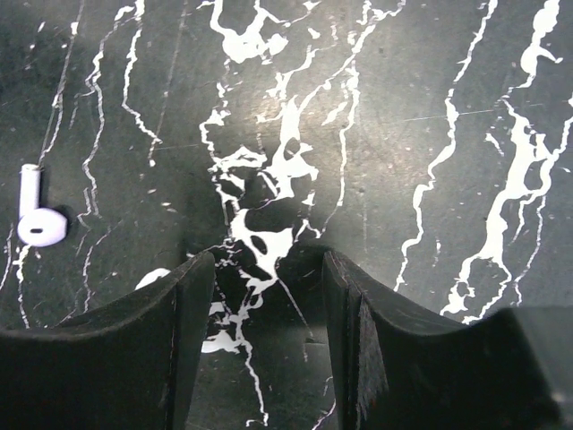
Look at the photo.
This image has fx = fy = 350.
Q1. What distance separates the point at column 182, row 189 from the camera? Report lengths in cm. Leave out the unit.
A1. 14.8

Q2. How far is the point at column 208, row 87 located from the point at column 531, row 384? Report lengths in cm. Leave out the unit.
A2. 14.0

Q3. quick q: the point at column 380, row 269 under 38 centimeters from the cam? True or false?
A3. True.

